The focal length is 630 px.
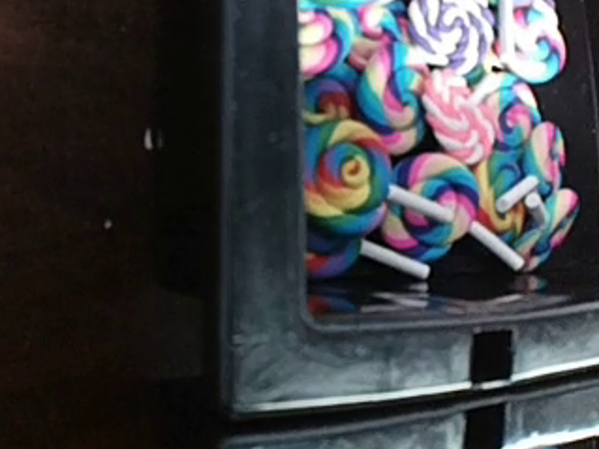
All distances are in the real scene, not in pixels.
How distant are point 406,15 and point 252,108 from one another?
3.79 inches

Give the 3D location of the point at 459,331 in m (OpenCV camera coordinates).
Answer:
(0.019, 0.013, 0.074)

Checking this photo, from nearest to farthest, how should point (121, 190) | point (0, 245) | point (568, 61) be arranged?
point (0, 245) < point (121, 190) < point (568, 61)

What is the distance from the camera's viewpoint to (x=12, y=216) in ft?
0.353

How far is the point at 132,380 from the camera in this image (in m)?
0.128

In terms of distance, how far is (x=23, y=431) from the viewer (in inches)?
4.21

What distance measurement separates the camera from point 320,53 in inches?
5.32

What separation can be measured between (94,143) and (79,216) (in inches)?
0.61

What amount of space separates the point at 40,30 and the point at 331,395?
0.090m

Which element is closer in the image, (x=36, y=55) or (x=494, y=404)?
(x=494, y=404)

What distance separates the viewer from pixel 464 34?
155mm

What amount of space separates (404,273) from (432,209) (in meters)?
0.017

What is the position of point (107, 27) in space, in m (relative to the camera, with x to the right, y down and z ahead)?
(-0.040, -0.042, 0.126)

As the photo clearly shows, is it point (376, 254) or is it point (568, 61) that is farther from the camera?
point (568, 61)

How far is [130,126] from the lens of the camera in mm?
130

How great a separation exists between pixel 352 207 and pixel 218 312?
0.075m

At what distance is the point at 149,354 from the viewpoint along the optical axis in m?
0.132

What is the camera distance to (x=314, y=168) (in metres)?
0.133

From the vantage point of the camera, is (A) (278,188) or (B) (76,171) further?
(B) (76,171)

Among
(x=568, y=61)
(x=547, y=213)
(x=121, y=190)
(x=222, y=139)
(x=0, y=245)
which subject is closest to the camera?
(x=222, y=139)

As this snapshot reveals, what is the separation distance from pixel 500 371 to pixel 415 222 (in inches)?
2.88

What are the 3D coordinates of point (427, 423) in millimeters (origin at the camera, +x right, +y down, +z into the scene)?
(16, 24, 73)

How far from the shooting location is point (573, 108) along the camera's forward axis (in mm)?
193
